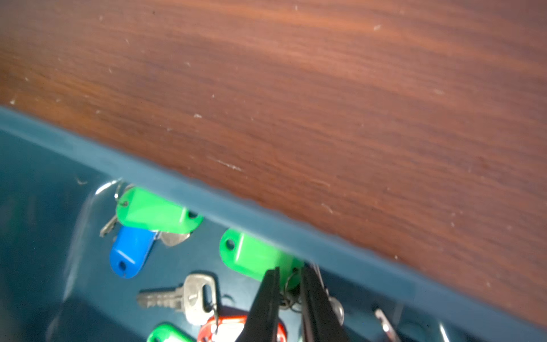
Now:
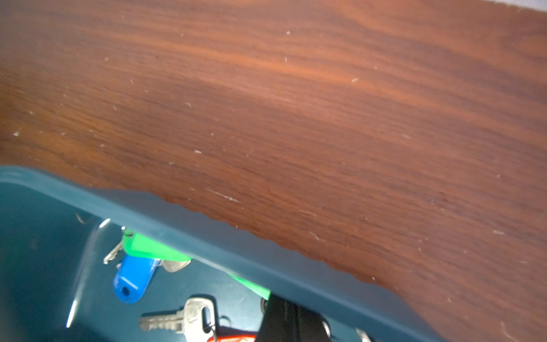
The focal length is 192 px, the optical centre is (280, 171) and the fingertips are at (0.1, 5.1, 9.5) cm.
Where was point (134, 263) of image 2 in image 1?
[131, 235]
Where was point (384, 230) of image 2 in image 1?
[410, 202]
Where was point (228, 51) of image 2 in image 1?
[231, 2]
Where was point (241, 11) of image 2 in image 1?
out of view
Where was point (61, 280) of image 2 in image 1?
[57, 253]
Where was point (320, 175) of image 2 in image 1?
[335, 139]
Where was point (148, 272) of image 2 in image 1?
[145, 244]
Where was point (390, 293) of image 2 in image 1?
[418, 272]
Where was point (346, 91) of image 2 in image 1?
[367, 41]
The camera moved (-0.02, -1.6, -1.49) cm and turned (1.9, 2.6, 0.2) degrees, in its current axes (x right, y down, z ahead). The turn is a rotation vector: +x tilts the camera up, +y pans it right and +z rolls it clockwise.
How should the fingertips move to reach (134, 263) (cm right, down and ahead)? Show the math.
Match in image 1: (131, 235)
Lens distortion: small
Without the rotation = (131, 235) rotated by (-1.9, -2.6, -0.2) degrees = (115, 245)
Disparity in x = 115 − 134 = -19 px
Pixels from centre = 115 − 280 = -165 px
Depth = (focal length × move right − pixels from centre × move ahead) / disparity = (192 × (-0.02) − (-165) × (-1.49)) / (-19) = (-3.84 − 245.85) / (-19) = -249.69 / (-19) = 13.1 cm
Right of the camera ≈ -9.9 cm
Down from the camera ≈ 5.9 cm
From the fingertips = (right, down, depth) − fingertips = (-9.9, 5.9, 13.1) − (0.1, 5.1, 9.5) = (-10.0, 0.8, 3.6) cm
Between the fingers? no
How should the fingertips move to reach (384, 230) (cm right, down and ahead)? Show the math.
Match in image 1: (410, 202)
Lens distortion: small, but non-square pixels can throw off triangulation
Depth ≈ 12.0 cm
Right of the camera ≈ 6.5 cm
Down from the camera ≈ 3.4 cm
From the fingertips = (right, down, depth) − fingertips = (6.5, 3.4, 12.0) − (0.1, 5.1, 9.5) = (6.4, -1.7, 2.5) cm
Between the fingers? no
